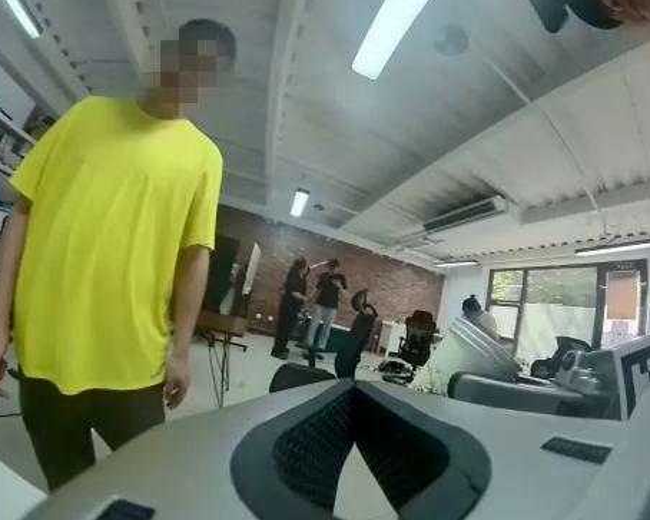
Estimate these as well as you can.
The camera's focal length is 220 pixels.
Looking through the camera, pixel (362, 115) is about one hundred eighty-seven centimetres away.
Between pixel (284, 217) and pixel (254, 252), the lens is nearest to pixel (254, 252).
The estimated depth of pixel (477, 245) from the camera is four hundred six centimetres.
